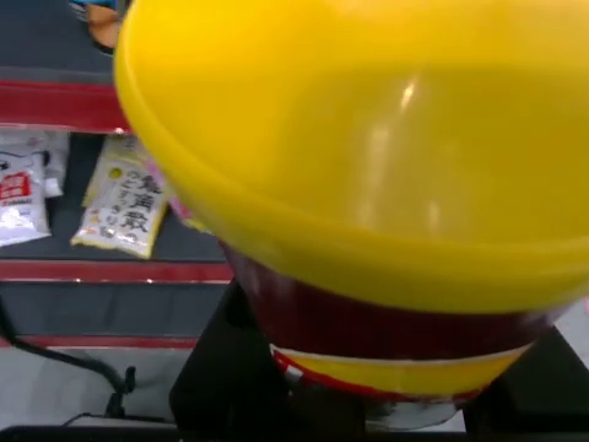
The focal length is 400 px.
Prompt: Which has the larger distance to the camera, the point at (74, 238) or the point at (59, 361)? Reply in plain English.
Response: The point at (59, 361) lies farther out.

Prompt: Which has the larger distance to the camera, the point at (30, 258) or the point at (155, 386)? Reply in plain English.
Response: The point at (155, 386) lies farther out.

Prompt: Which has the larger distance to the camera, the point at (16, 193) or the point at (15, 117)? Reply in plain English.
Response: The point at (16, 193) lies farther out.

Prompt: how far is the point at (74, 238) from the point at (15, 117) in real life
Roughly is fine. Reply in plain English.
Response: It comes to 393 mm.

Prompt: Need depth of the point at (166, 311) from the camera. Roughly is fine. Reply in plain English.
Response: About 1060 mm from the camera.

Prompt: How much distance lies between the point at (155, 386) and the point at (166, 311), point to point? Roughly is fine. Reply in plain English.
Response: About 187 mm apart.

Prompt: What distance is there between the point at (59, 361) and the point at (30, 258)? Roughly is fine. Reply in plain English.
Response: About 469 mm, straight-line.

